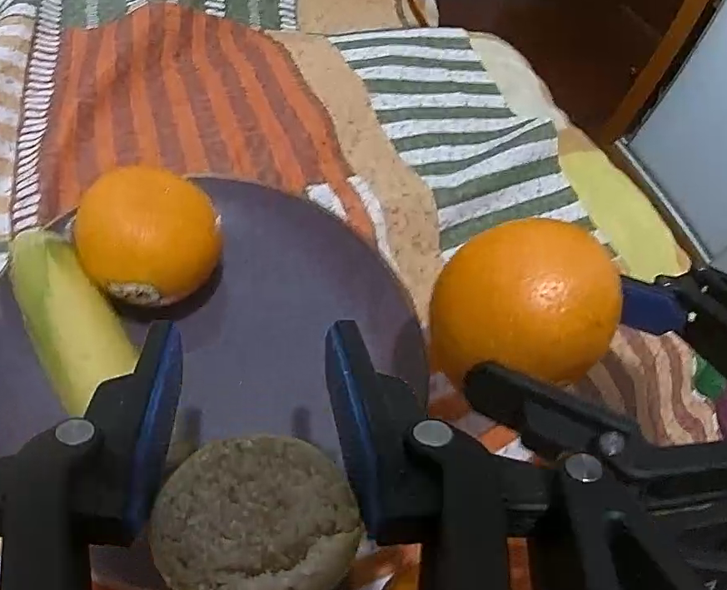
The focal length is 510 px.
**Question:** From the camera's point of view, which is nearer: the point at (x=46, y=336) or the point at (x=121, y=79)?
**Answer:** The point at (x=46, y=336)

**Question:** Of the point at (x=400, y=47) and the point at (x=181, y=290), which has the smaller depth?
**Answer:** The point at (x=181, y=290)

**Question:** does the point at (x=594, y=405) sit further than 0.27 meters away from the lens
**Answer:** Nope

**Question:** Distance of the point at (x=152, y=17) from the lens?
**Answer:** About 0.280 meters

**Question:** Depth of the point at (x=540, y=35) from the viewer?
**Answer:** About 1.699 meters

**Question:** Distance of the point at (x=152, y=17) relative to the point at (x=540, y=35)?
**Answer:** About 1.823 meters

